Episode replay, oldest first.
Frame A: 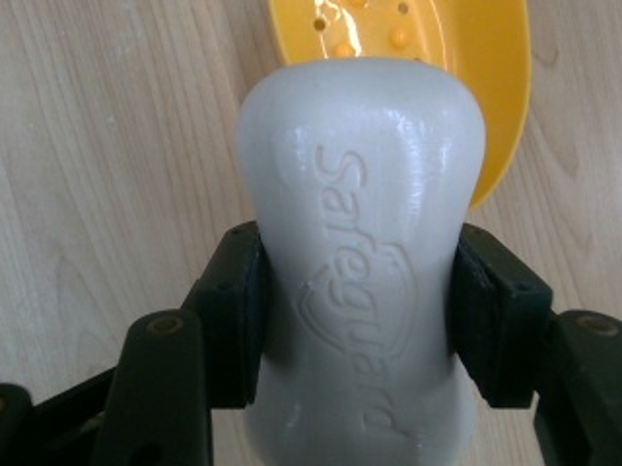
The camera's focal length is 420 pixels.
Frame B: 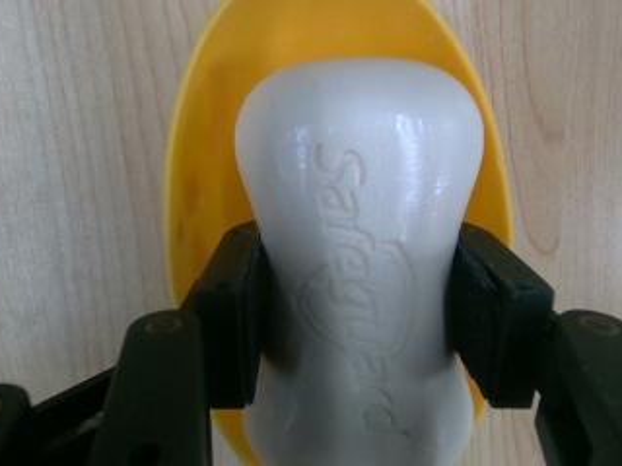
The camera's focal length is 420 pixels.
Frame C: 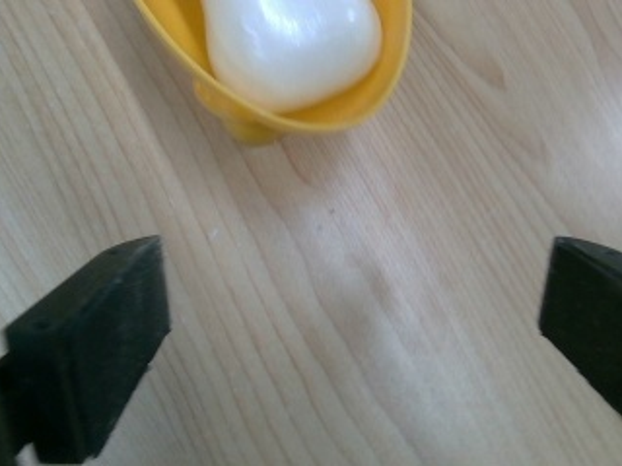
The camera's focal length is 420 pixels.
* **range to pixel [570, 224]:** 0.172 m
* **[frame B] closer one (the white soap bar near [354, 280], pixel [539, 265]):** the white soap bar near [354, 280]
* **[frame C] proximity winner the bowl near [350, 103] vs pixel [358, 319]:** the bowl near [350, 103]
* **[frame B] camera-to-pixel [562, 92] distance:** 0.146 m
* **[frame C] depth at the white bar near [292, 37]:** 0.114 m
